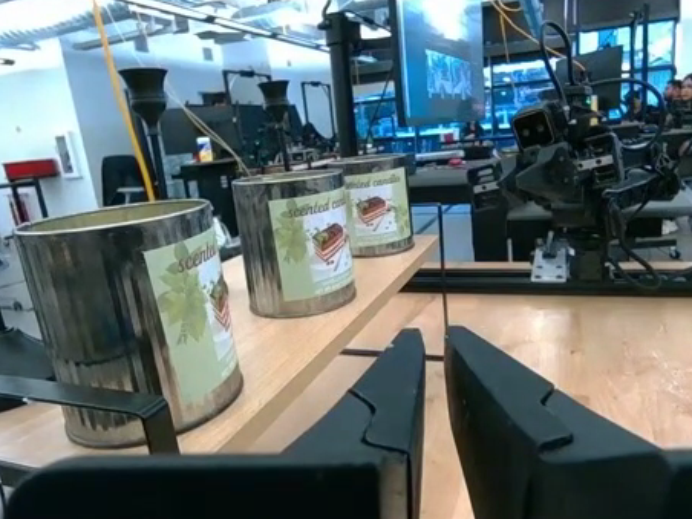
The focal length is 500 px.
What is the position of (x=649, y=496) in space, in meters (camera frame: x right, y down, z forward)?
(0.023, 0.018, 0.035)

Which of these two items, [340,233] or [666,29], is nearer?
[340,233]

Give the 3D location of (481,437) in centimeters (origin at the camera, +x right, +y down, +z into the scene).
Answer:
(2.1, 2.8, 7.7)

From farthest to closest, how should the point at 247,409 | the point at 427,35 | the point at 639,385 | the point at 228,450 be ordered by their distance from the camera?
the point at 427,35 → the point at 639,385 → the point at 247,409 → the point at 228,450

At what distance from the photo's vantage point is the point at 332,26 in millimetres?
1262

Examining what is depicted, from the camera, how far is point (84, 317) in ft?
0.61

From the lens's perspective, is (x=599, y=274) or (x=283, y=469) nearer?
(x=283, y=469)

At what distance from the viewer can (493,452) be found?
0.234ft

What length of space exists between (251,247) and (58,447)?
0.15 meters

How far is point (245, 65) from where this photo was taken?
4.82 metres

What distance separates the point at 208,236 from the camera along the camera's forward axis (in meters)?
0.21

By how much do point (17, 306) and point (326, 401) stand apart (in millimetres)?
4206

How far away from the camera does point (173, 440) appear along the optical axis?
0.17 meters

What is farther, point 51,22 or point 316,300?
point 51,22

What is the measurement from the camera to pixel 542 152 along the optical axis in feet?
1.78

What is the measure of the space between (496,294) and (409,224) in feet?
1.08

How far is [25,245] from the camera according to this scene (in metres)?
0.18

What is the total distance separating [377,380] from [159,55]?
525.6cm

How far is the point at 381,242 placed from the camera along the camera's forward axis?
0.45 m

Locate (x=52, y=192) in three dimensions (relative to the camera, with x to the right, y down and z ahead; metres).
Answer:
(-2.745, -0.633, 4.826)

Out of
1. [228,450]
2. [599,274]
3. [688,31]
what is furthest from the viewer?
[688,31]

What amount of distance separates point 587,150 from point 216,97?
4602mm

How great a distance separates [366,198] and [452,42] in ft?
3.40
